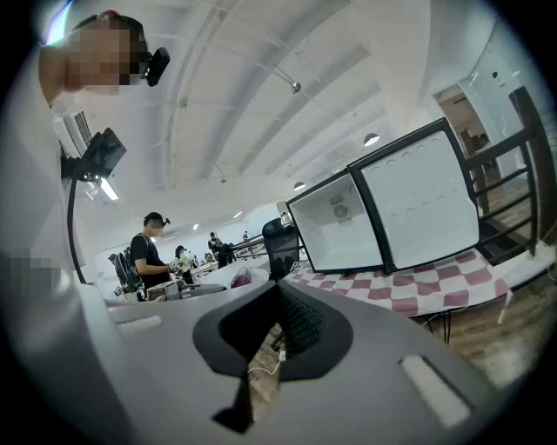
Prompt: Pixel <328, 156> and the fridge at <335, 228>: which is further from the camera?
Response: Pixel <328, 156> is more distant.

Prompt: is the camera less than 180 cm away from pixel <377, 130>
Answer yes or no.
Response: No.

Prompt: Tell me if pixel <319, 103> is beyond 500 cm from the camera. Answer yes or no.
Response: No.

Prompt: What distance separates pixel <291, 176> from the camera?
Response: Its depth is about 587.6 cm.

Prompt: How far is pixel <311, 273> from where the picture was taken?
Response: It's roughly 82.6 cm from the lens.

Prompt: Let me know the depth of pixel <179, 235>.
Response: Looks like 427.3 cm.

